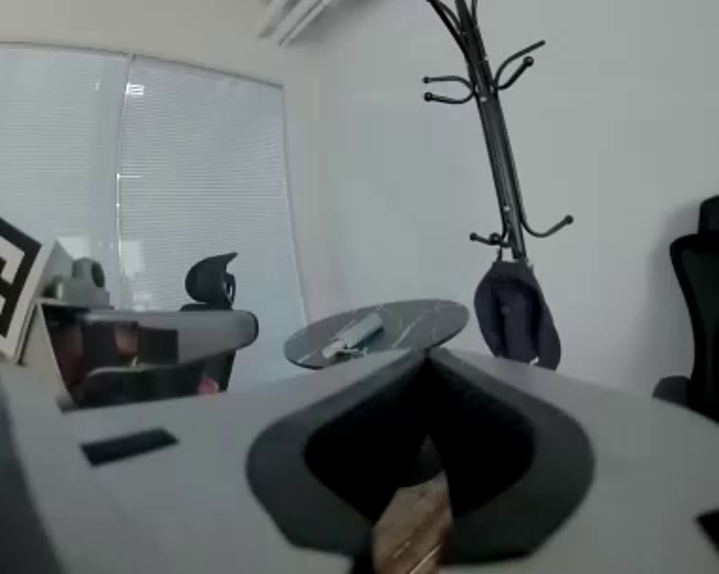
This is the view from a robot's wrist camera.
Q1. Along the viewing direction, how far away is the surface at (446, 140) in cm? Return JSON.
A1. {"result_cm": 121.6}

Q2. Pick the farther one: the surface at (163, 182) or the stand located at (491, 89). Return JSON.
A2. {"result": "surface at (163, 182)"}

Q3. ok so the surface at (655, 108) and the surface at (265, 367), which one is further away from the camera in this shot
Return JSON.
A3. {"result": "surface at (265, 367)"}

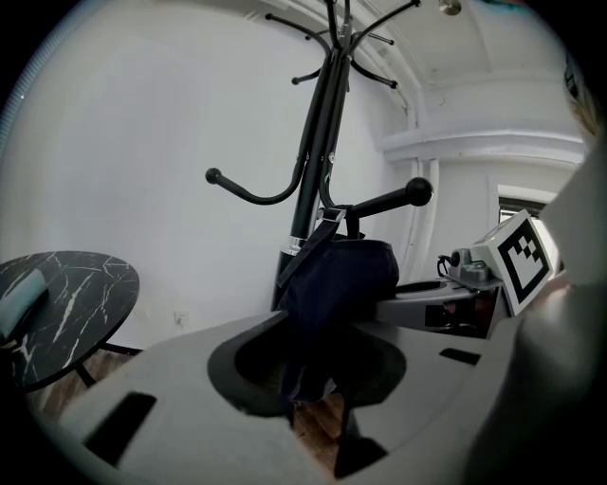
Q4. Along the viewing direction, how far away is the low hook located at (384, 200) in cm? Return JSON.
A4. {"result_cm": 11.4}

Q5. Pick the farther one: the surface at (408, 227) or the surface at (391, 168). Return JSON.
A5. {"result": "surface at (391, 168)"}

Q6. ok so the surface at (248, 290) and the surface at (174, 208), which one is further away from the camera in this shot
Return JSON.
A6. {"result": "surface at (248, 290)"}

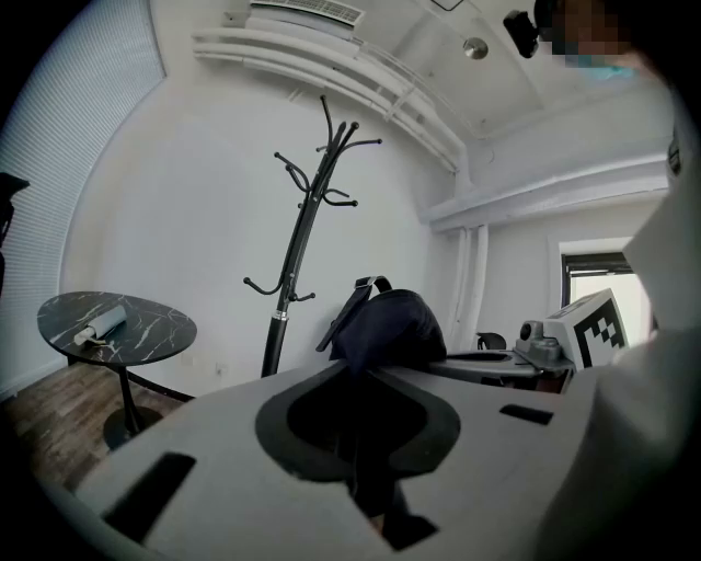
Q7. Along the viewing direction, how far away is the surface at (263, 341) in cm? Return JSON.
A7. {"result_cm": 98.5}

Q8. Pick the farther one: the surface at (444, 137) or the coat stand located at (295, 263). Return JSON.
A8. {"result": "surface at (444, 137)"}

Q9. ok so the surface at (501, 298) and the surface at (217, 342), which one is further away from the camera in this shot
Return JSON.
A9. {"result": "surface at (501, 298)"}

